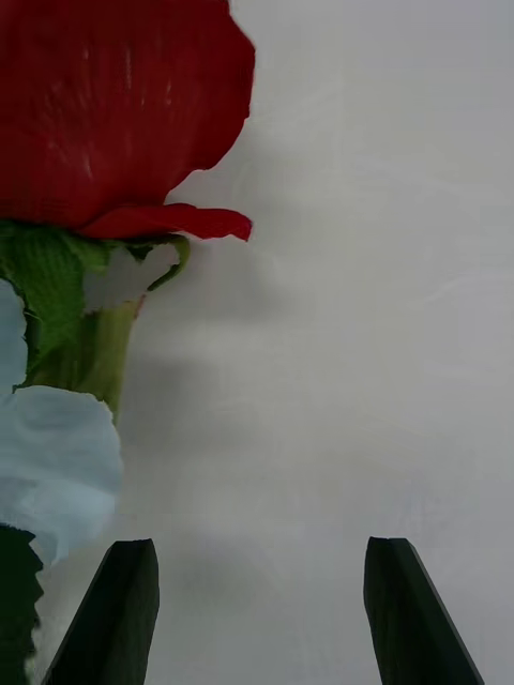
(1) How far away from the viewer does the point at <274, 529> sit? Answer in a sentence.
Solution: From the viewpoint of this photo, the point at <274, 529> is 14.0 centimetres away.
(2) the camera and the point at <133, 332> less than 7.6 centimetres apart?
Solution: no
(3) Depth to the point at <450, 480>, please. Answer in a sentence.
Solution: From the viewpoint of this photo, the point at <450, 480> is 15.2 centimetres away.
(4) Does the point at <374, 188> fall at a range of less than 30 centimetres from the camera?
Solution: yes
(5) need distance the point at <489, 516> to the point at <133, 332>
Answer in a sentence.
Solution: The point at <133, 332> lies at a distance from the point at <489, 516> of about 14.5 centimetres.
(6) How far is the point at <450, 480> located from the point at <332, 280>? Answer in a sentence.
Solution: The straight-line distance between the point at <450, 480> and the point at <332, 280> is 8.4 centimetres.
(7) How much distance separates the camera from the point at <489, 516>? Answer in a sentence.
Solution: The point at <489, 516> appears at a camera distance of 15.6 centimetres.
